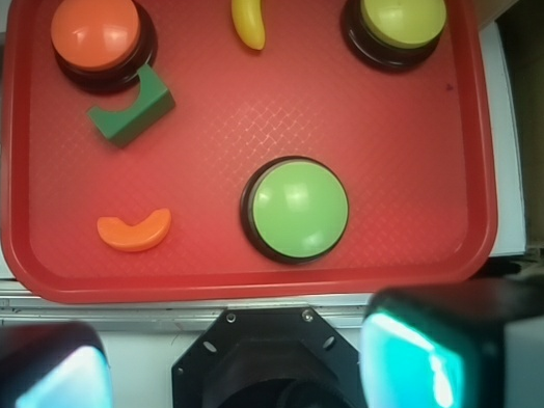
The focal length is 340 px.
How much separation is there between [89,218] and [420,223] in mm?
277

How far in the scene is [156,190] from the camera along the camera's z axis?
0.905 feet

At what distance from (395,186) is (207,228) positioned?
16.2 cm

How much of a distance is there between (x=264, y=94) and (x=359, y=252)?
155 mm

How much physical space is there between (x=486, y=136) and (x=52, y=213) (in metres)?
0.369

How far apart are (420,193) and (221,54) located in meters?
0.207

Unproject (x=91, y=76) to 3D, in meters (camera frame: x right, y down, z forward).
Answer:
(-0.141, -0.101, 0.257)

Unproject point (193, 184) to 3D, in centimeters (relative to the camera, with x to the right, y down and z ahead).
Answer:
(-6.4, -1.6, 28.0)

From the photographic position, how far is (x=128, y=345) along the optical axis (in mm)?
263

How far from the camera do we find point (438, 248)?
29.7cm

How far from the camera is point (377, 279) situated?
0.906 feet

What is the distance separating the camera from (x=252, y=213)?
0.257 metres

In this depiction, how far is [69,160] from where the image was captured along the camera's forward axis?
27.0 cm

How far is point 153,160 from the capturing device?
278 millimetres

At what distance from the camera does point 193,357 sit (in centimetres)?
24.7

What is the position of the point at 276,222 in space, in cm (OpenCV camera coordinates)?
(0.4, 1.4, 25.5)

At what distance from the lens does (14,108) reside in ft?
0.851

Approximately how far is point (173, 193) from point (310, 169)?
0.112 meters
